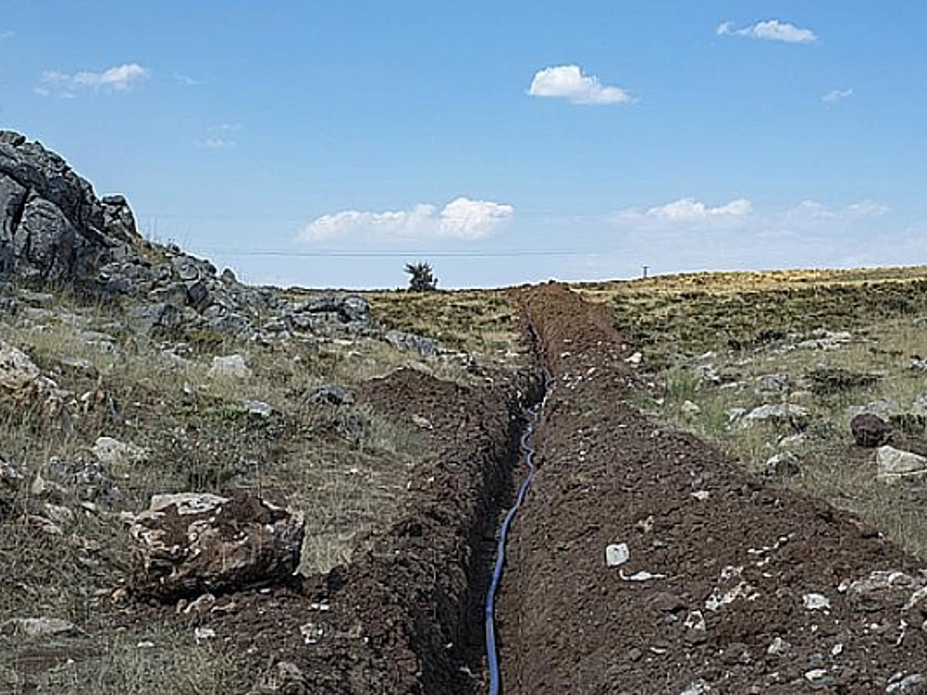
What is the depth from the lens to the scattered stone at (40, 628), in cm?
598.4
